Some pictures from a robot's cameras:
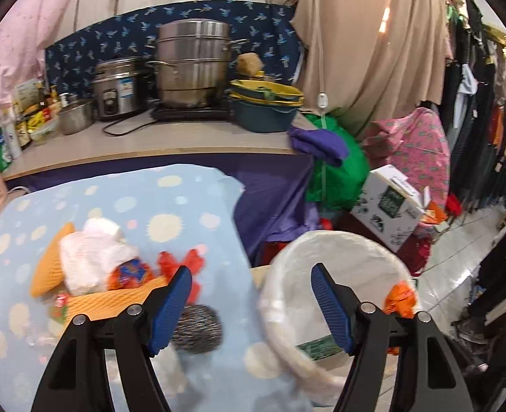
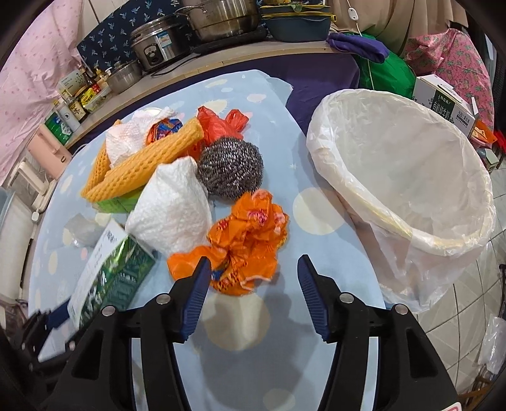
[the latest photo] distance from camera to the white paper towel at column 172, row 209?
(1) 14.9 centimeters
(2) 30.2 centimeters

1

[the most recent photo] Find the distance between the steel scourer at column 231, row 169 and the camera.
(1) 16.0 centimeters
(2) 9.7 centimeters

1

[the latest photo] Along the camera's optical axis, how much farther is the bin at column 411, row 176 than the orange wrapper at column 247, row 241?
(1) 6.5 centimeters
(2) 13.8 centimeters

2

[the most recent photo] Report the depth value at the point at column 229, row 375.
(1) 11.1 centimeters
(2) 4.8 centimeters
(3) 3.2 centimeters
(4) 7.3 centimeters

1

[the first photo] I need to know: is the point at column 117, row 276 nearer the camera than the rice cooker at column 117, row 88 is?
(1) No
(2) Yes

2

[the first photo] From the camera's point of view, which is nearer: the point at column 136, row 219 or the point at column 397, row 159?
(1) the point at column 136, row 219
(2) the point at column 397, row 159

1

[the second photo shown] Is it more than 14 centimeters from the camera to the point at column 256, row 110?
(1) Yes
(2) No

1

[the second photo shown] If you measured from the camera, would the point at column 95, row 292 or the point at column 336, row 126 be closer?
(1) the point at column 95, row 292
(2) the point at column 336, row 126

1

